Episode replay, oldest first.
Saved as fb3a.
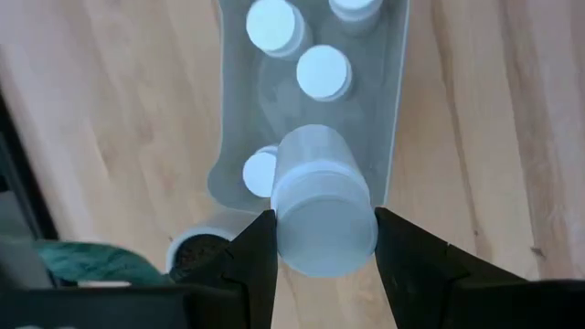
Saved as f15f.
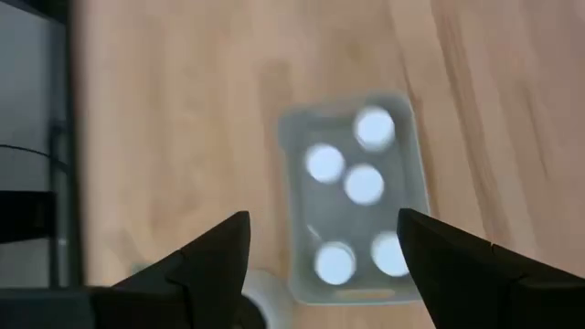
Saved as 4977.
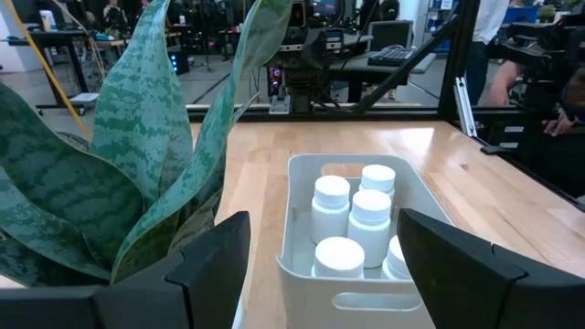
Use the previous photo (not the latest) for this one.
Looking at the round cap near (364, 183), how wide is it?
around 38 mm
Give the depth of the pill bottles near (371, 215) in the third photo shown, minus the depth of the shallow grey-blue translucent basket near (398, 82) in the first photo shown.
63 mm
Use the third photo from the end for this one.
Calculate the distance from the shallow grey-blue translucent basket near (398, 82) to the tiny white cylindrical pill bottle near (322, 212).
around 143 mm
